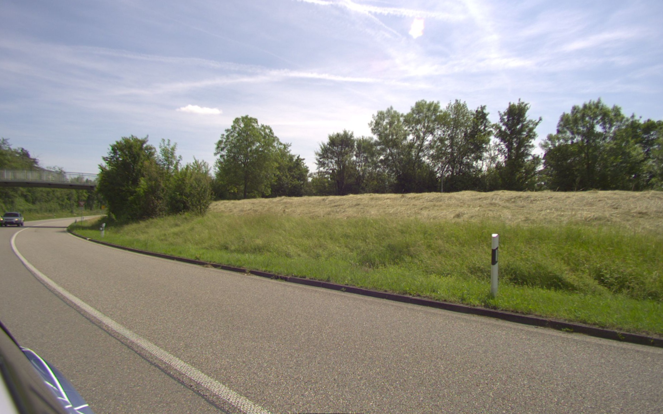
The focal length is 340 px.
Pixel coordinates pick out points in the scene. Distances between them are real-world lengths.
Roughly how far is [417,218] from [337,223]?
3086mm

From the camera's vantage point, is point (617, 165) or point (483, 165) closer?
point (617, 165)

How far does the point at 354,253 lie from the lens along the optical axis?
33.9 ft

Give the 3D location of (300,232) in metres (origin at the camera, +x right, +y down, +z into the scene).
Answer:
(-0.98, 0.95, 12.90)

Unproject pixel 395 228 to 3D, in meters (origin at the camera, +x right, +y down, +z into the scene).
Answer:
(2.12, 0.68, 10.54)

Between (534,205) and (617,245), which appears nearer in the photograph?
(617,245)

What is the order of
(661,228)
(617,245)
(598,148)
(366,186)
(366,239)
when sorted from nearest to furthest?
(617,245)
(661,228)
(366,239)
(598,148)
(366,186)

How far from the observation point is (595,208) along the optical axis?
1009cm

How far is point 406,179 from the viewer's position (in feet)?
126

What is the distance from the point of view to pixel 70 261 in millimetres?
11402

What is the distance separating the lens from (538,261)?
7161 millimetres

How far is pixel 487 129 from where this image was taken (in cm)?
3642

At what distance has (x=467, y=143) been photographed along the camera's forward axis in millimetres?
35993

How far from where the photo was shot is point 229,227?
16978 mm

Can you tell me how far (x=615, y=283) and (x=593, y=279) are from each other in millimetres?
672

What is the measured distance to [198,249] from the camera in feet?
47.6

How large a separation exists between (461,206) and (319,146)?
3576cm

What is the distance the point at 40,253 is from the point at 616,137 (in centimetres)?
3999

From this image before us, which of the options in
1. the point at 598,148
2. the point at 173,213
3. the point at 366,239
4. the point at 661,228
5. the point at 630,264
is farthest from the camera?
the point at 598,148

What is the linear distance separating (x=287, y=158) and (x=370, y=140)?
61.1 feet

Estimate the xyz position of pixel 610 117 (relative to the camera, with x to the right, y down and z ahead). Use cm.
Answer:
(2547, -775, 3092)

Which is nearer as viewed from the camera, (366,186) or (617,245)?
(617,245)

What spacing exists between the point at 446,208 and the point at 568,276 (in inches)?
268
